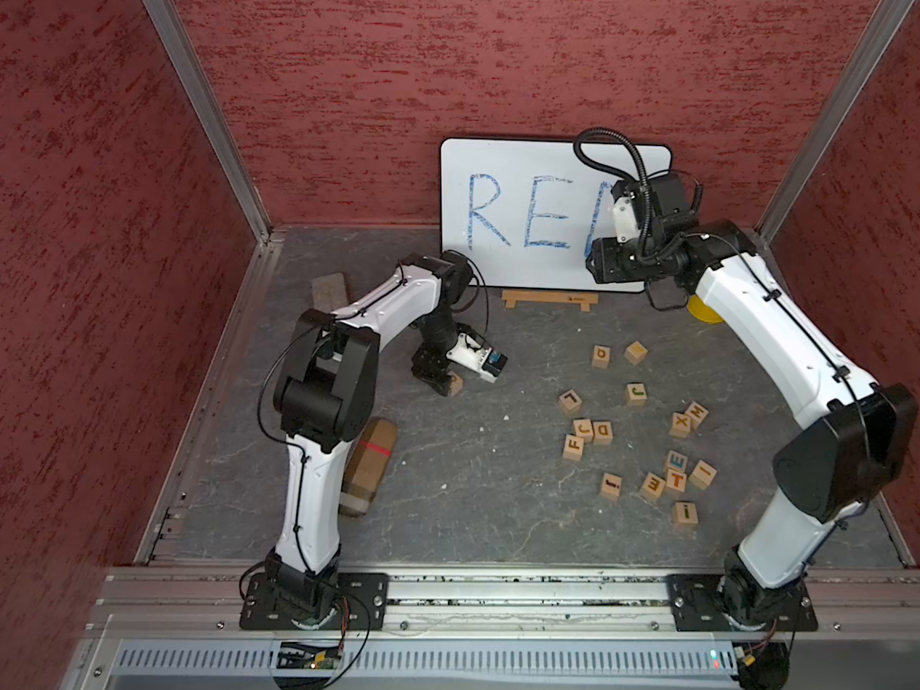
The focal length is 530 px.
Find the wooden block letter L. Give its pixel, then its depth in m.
(569, 402), 0.928 m
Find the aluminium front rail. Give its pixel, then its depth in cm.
(129, 603), 77.4 cm
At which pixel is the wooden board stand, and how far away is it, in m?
(585, 300), 1.054 m
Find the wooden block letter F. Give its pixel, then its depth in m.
(574, 447), 0.880 m
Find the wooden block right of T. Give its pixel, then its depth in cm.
(702, 475), 85.2 cm
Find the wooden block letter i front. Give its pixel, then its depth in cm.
(684, 511), 81.4 cm
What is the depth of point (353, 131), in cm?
105.9
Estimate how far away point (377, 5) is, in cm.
86.9
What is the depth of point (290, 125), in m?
1.052
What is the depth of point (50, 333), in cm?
67.1
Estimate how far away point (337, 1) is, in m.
0.867
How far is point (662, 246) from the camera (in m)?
0.605
